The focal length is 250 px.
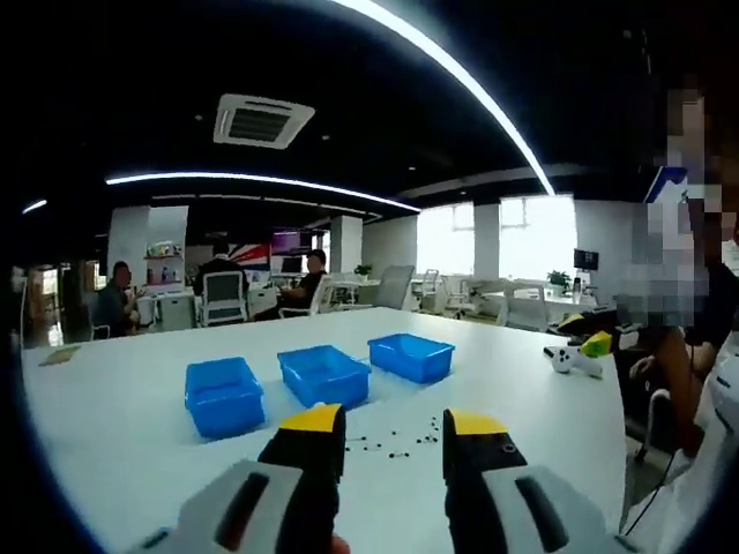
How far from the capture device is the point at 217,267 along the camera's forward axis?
2.03 metres

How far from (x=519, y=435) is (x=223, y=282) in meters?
2.49

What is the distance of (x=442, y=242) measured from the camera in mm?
4906

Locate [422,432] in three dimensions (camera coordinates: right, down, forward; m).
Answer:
(0.048, 0.185, 0.300)

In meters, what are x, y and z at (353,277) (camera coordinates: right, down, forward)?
(-0.599, -0.377, 4.346)

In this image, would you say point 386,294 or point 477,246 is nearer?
point 386,294

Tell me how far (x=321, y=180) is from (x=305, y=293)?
257.0 centimetres

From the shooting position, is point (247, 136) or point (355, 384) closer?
point (355, 384)

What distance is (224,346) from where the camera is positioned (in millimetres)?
614

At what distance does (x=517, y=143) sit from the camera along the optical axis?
2.09 m

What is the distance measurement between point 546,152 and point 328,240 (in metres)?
4.50

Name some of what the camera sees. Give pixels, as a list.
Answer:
- white counter [104,404]

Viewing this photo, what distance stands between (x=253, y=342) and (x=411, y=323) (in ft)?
2.02

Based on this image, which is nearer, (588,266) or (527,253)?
(588,266)

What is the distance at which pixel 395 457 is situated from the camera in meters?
0.25

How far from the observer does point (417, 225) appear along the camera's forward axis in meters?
5.24

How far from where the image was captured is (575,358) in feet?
1.39

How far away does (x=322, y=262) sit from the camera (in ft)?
7.64
